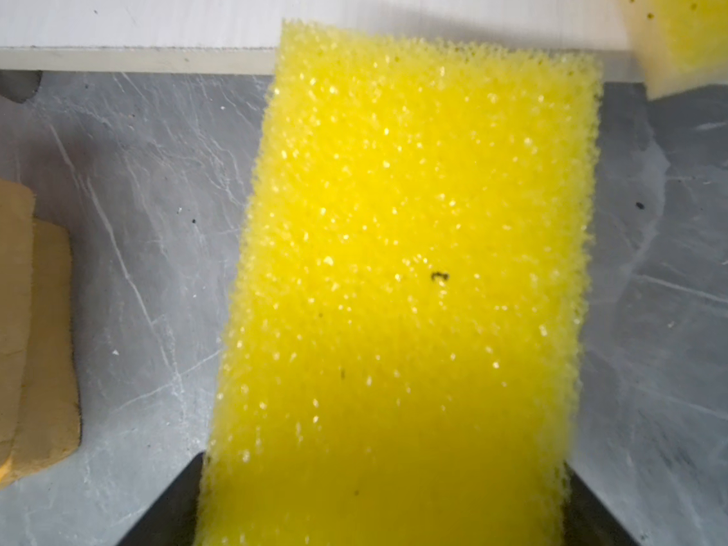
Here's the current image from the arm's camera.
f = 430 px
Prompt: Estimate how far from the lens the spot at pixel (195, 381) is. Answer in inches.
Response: 8.1 in

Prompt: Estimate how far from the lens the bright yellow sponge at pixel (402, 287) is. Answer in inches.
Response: 3.2 in

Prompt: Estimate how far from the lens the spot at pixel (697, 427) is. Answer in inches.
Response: 6.3 in

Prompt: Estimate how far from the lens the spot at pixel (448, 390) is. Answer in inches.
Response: 3.1 in

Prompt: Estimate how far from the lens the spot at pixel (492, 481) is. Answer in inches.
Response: 3.1 in

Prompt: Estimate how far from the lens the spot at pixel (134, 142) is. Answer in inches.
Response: 8.9 in

